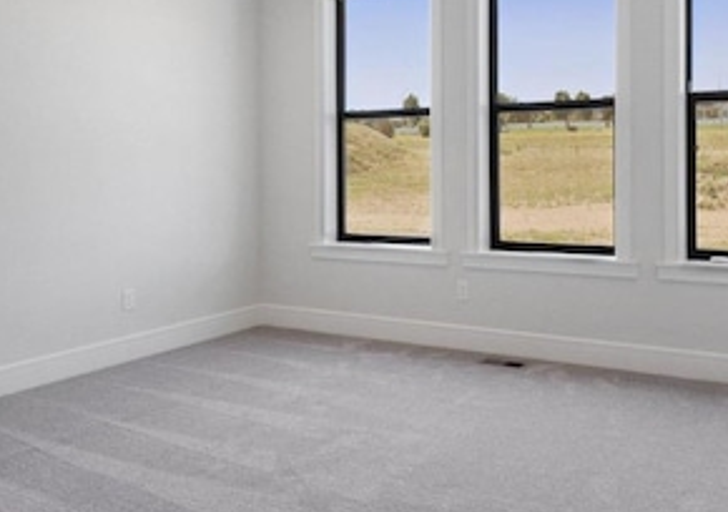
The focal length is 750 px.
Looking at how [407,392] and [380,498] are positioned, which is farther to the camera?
[407,392]

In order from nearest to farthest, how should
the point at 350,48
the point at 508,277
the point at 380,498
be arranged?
the point at 380,498 < the point at 508,277 < the point at 350,48

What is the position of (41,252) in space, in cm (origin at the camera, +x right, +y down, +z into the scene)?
(-174, -4, 447)

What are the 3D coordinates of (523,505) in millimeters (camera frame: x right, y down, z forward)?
(558, 847, 2611)

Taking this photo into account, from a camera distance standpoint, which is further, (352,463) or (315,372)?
(315,372)

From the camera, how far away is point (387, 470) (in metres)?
2.98

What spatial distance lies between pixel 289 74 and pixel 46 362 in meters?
2.42

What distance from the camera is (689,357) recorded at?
12.7ft

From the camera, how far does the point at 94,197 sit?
4.69 metres

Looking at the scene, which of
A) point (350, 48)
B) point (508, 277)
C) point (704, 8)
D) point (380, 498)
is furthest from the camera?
point (350, 48)

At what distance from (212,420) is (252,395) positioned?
0.37 metres

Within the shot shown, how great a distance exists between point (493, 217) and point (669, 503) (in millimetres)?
2419

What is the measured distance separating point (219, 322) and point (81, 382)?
116 cm

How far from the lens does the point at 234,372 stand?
446 centimetres

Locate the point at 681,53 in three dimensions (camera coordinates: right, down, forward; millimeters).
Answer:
(1712, -1088, 3781)

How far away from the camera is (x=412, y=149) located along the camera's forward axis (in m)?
5.08

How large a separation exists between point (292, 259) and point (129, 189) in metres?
1.25

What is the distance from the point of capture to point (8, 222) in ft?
14.1

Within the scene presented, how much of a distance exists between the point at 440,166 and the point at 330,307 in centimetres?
132

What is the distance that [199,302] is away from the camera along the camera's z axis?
535 centimetres

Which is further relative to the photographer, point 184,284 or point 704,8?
point 184,284

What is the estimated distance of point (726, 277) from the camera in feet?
12.2

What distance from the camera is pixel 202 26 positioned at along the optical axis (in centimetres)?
519
